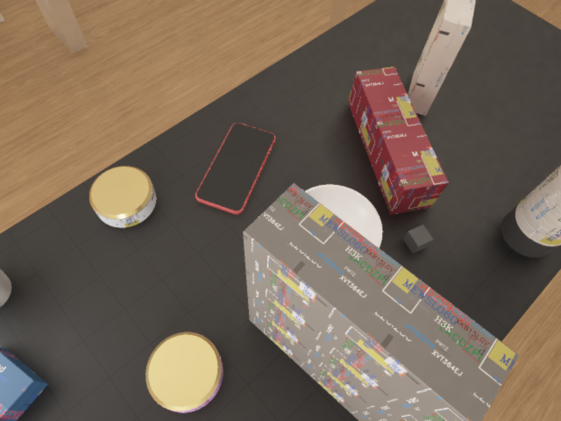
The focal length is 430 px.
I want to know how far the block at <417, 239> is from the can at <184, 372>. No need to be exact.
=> 14 inches
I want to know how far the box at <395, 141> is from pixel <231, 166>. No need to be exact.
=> 10 inches
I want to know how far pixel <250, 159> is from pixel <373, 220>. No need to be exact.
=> 8 inches
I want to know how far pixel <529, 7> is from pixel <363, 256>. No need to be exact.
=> 99 inches
